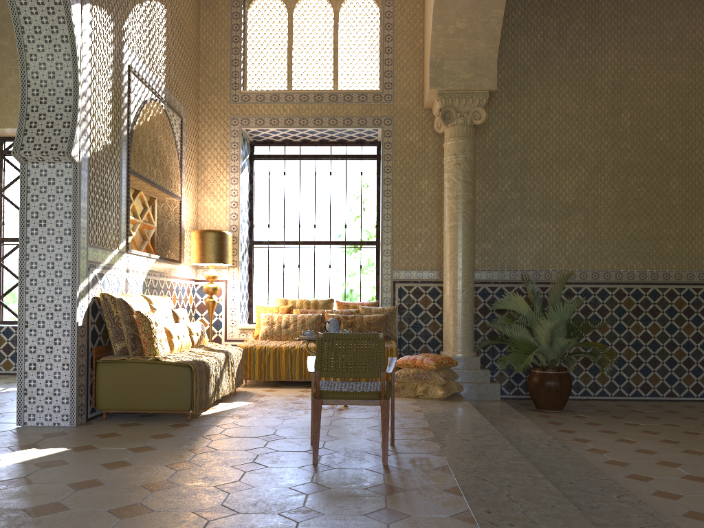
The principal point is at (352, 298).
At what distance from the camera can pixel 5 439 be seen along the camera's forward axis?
646 centimetres

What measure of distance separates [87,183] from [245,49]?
6.27m

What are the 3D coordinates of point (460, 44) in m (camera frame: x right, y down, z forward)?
(1.91, -4.48, 10.75)

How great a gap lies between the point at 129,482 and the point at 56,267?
3326 mm

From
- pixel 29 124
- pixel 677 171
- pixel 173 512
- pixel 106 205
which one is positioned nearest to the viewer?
pixel 173 512

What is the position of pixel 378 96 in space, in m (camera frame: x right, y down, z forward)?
(0.52, -3.99, 12.07)

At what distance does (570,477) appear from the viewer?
587 cm

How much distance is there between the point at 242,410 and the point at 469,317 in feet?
15.4

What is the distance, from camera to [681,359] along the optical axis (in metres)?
11.8

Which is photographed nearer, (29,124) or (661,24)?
(29,124)

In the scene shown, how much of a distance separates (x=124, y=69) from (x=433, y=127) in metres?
5.95

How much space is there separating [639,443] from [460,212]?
4921 mm

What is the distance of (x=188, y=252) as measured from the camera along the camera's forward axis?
455 inches

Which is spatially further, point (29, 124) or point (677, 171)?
point (677, 171)

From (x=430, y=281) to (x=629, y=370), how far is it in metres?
4.25

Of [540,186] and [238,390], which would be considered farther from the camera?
[540,186]

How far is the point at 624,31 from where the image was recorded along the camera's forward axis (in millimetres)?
11950

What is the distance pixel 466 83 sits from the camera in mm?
10919

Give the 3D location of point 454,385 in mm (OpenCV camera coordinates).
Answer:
(1688, 1435, 9999)

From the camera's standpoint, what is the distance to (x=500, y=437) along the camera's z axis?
6790mm

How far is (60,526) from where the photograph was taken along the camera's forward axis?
13.0ft

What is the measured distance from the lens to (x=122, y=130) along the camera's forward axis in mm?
8462

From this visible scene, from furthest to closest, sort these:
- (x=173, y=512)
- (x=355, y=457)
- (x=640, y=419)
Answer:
(x=640, y=419)
(x=355, y=457)
(x=173, y=512)
